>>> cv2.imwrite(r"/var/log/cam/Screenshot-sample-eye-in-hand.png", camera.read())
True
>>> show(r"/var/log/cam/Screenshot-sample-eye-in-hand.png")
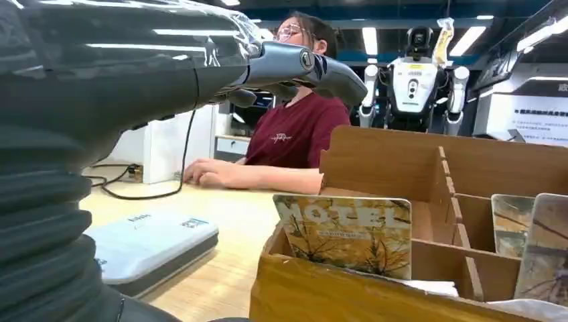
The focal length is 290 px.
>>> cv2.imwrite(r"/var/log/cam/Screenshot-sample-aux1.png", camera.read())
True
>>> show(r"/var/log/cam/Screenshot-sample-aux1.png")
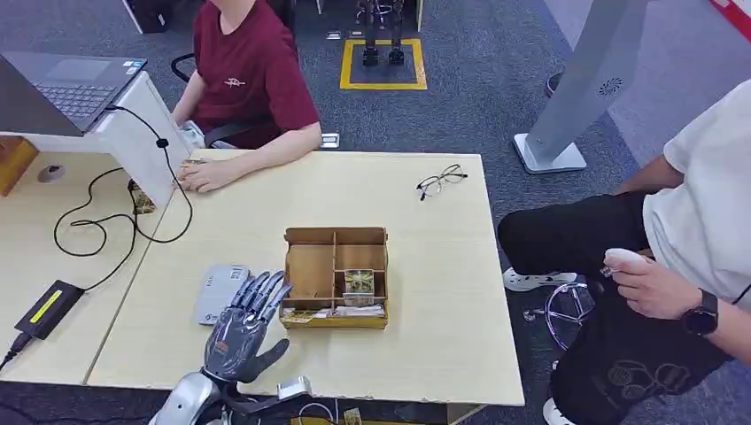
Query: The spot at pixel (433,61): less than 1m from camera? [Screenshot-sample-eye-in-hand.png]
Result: no
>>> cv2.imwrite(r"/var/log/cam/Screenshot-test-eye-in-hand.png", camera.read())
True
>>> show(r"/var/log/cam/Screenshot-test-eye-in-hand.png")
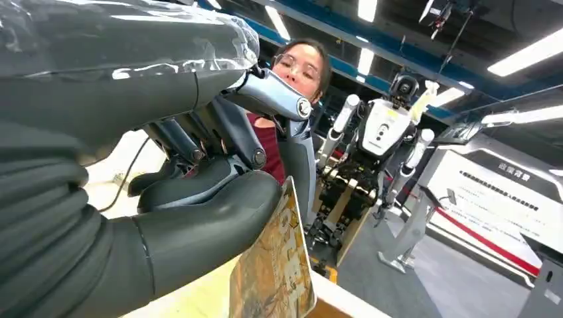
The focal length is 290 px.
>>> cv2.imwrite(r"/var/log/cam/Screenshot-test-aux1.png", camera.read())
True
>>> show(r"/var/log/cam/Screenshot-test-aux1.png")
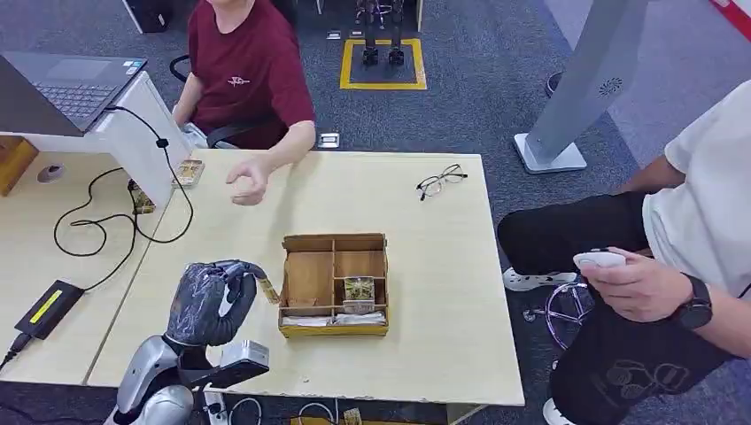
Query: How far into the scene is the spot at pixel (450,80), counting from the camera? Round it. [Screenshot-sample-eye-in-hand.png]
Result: 1.8m
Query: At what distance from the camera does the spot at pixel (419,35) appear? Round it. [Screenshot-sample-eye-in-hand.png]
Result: 1.9m
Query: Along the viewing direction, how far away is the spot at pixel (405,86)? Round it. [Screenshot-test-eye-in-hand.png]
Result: 2.0m
